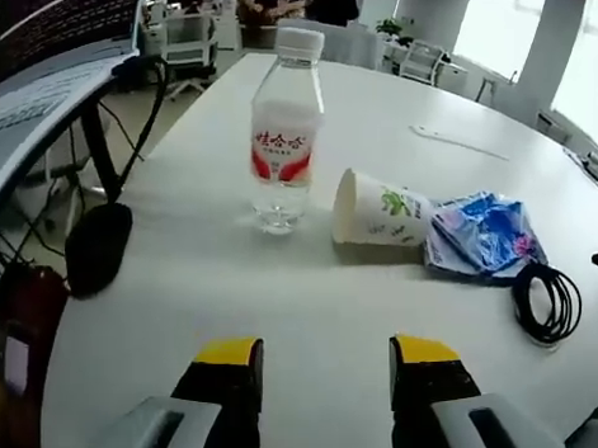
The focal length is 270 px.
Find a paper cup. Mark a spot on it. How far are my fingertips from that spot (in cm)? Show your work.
Where the fingertips would meet: pixel (321, 325), depth: about 12.4 cm
Paper cup: pixel (373, 212), depth: about 21.7 cm
Ahead = object depth - fingertip depth = 21.7 - 12.4 = 9.3 cm
Right of the fingertips: about 4.1 cm
Down from the fingertips: about -5.8 cm
Total distance = sqrt(ahead^2 + right^2 + down^2) = sqrt(9.3^2 + 4.1^2 + (-5.8)^2) = 11.7 cm
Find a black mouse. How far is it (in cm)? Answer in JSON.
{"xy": [97, 240], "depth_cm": 17.5}
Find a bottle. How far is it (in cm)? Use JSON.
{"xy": [288, 104], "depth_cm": 16.5}
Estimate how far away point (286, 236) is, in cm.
25.1
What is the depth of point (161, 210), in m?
0.241
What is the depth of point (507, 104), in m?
1.291
